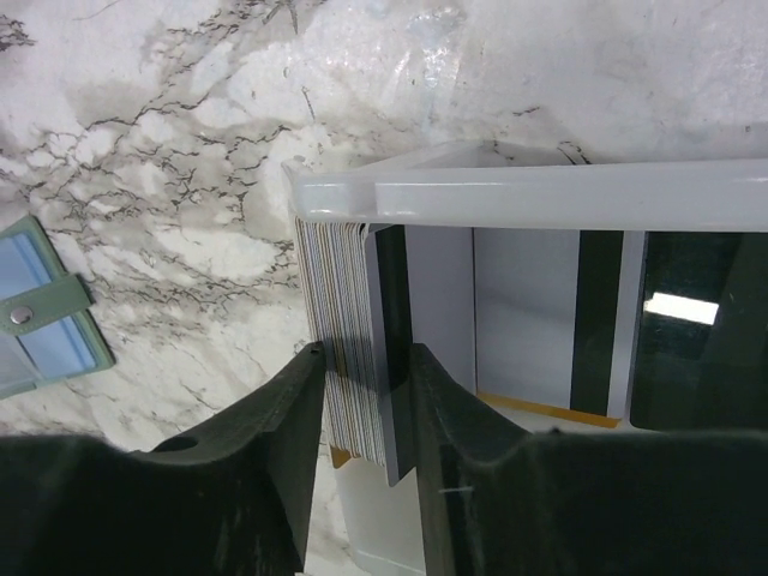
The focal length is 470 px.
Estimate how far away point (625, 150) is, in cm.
14.4
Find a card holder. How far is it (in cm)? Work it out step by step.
Position in the image: (52, 341)
Endpoints: (13, 224), (57, 379)
Size in the image = sqrt((57 - 13)^2 + (379 - 224)^2) = 161 px
Real size: about 10.6 cm
Distance from the camera = focal length * real size / size in the image = 470 * 10.6 / 161 = 30.9 cm
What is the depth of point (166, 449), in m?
0.069
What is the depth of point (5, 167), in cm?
27.6
